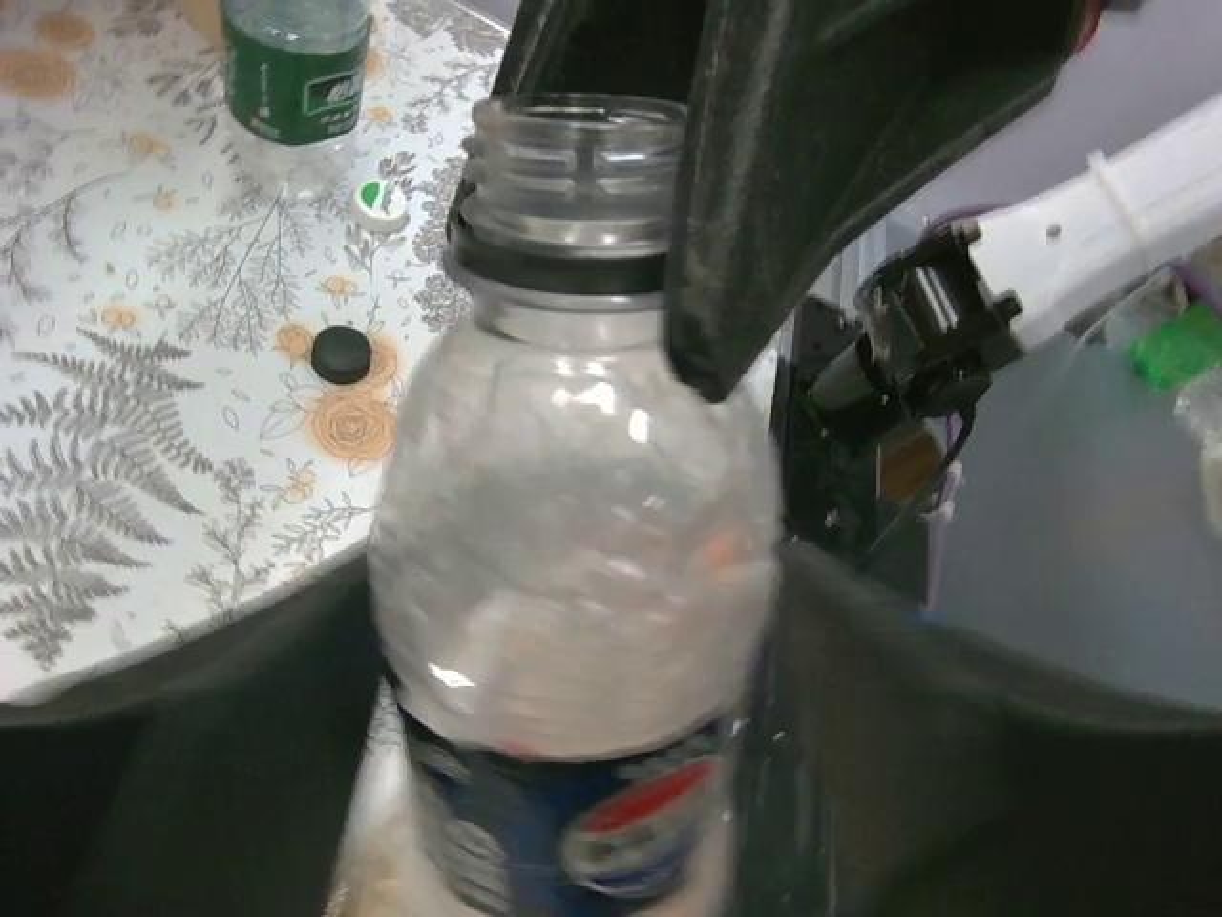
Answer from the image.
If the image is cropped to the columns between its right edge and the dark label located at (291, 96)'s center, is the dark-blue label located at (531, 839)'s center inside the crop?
Yes
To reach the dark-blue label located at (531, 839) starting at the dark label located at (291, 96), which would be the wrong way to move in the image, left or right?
Left
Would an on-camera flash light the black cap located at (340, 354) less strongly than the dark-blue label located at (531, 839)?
Yes
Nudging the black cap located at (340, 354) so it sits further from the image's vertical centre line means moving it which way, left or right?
Left
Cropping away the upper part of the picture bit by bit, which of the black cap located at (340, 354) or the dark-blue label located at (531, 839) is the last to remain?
The dark-blue label
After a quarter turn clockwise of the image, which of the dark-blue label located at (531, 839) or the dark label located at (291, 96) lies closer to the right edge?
The dark label
